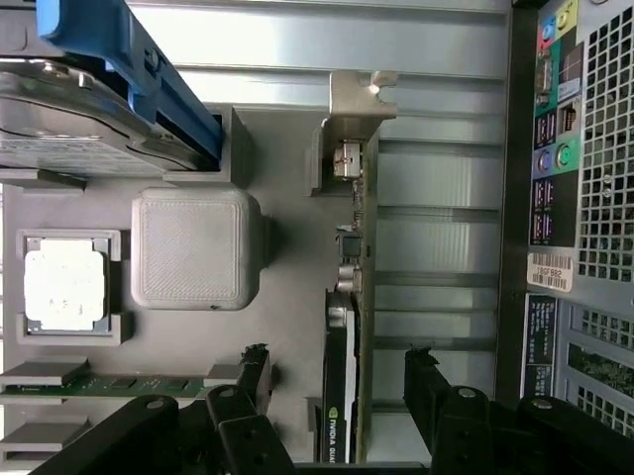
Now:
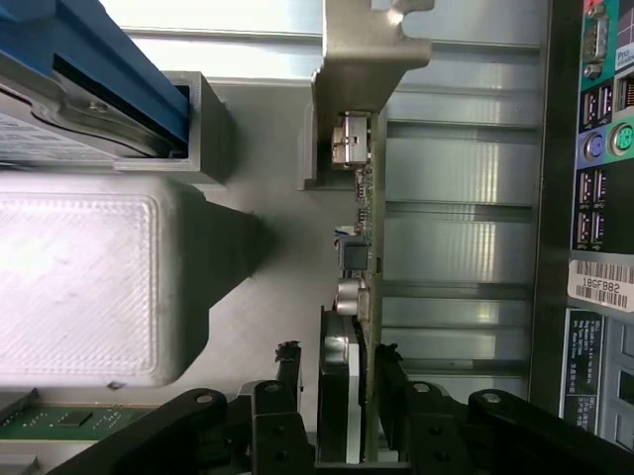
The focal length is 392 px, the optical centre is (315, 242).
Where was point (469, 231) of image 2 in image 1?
[447, 230]
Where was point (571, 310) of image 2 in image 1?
[529, 294]
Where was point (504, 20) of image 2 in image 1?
[475, 56]
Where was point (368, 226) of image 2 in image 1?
[361, 224]
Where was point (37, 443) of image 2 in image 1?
[96, 399]
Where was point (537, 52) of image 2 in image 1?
[501, 83]
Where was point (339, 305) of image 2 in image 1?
[339, 284]
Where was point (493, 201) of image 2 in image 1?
[467, 205]
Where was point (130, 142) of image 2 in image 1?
[178, 159]
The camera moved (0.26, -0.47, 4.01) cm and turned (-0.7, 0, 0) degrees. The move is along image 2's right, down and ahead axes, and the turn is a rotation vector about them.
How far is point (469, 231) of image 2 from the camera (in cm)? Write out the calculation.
In image 1: (447, 230)
Lens distortion: small
Corrected for the turn = (447, 230) rotated by (0.7, 0, 0) degrees = (447, 225)
Disparity in x = 447 - 469 = -22 px
Pixels from centre = 447 - 315 = 132 px
Depth = (focal length · move right - pixels from centre · move ahead) / disparity = (392 · 0.26 - 132 · 4.01) / (-22) = (101.92 - 529.32) / (-22) = -427.4 / (-22) = 19.4 cm
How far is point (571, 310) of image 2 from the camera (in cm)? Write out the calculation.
In image 1: (529, 294)
Lens distortion: small
Corrected for the turn = (529, 294) rotated by (0.7, 0, 0) degrees = (529, 289)
Disparity in x = 529 - 571 = -42 px
Pixels from centre = 529 - 315 = 214 px
Depth = (focal length · move right - pixels from centre · move ahead) / disparity = (392 · 0.26 - 214 · 4.01) / (-42) = (101.92 - 858.14) / (-42) = -756.22 / (-42) = 18.0 cm
